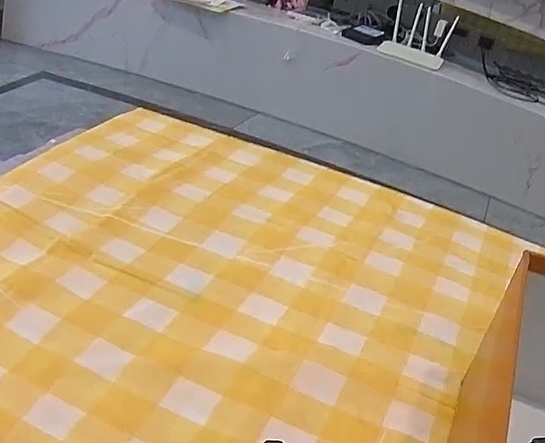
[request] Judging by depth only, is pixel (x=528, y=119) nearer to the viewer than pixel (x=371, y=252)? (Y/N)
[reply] N
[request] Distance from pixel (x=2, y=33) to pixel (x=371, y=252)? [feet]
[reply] 7.3 feet
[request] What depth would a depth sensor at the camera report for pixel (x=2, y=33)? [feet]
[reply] 7.2 feet
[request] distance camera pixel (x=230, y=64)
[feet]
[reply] 6.1 feet
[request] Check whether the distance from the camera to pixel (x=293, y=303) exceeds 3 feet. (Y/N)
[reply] N
